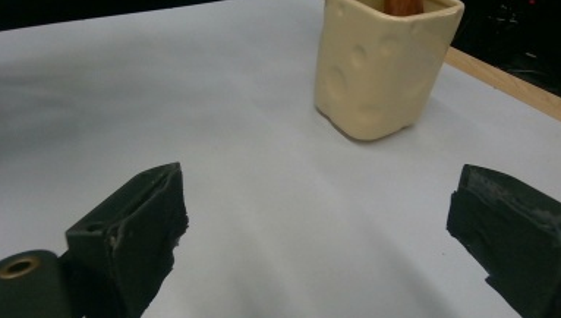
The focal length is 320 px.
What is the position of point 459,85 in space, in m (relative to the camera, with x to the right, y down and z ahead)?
(0.207, -0.085, 0.365)

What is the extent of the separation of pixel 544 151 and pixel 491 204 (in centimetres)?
28.3

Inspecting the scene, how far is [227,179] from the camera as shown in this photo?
246 millimetres

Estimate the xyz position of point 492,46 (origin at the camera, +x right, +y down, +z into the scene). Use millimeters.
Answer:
(1039, -552, 1536)

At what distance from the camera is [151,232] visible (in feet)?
0.24

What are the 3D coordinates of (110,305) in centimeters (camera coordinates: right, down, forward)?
(-3.4, 2.9, 6.4)

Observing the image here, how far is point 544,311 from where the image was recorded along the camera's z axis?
2.42 inches

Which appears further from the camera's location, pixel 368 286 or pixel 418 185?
pixel 418 185

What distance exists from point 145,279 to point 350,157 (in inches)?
8.62

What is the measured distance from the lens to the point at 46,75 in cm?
34.6

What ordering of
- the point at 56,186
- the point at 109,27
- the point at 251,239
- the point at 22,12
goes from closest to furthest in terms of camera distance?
the point at 251,239
the point at 56,186
the point at 109,27
the point at 22,12

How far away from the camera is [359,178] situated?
0.826ft

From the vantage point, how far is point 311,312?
0.18m

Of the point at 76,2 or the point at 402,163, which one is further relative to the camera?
the point at 76,2

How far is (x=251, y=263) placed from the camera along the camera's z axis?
19.7cm

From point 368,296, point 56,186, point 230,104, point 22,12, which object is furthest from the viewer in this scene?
point 22,12

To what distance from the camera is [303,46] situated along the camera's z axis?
42.2cm

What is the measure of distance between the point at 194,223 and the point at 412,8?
0.23 meters

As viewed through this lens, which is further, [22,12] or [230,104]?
[22,12]

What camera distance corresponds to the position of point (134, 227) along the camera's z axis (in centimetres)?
6.7

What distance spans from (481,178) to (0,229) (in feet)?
0.88

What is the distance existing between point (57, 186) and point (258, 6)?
41.5 cm

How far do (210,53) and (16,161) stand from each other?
23.0cm
